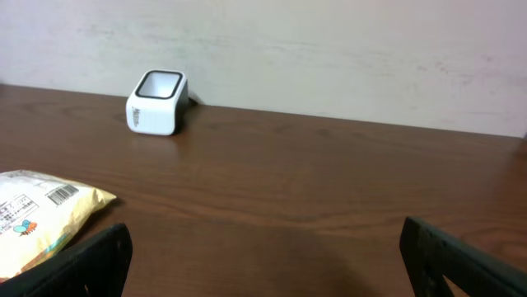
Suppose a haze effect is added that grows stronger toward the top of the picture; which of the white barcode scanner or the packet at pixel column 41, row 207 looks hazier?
the white barcode scanner
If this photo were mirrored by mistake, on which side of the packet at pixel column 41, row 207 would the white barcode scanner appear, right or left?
left
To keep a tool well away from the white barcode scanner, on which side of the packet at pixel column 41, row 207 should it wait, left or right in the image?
left
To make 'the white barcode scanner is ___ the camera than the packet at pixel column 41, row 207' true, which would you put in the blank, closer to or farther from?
farther from
